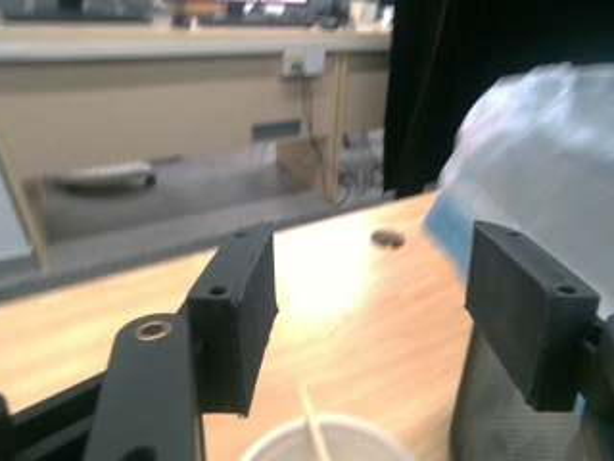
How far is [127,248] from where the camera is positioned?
1595 mm

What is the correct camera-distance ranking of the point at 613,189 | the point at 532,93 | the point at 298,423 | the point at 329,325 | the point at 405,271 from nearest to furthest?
the point at 613,189 < the point at 532,93 < the point at 298,423 < the point at 329,325 < the point at 405,271

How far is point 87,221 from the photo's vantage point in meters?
1.754

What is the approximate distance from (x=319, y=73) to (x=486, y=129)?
1.568 m

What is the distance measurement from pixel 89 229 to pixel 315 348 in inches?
61.20

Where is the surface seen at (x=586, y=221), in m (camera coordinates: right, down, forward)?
(0.094, -0.003, 0.134)

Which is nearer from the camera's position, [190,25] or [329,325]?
[329,325]

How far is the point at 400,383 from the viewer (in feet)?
1.252

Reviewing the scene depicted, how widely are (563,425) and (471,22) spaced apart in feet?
5.091

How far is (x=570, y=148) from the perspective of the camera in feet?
0.449

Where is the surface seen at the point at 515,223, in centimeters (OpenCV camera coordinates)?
(8.2, -0.3, 15.9)

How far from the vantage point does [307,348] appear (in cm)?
41.6

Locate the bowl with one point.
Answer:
[355, 446]

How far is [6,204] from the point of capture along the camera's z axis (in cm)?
133.2

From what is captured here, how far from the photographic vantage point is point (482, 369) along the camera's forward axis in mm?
278

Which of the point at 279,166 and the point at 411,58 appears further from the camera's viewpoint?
the point at 279,166

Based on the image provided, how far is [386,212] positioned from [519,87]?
46.6 cm

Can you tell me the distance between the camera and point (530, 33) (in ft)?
4.369
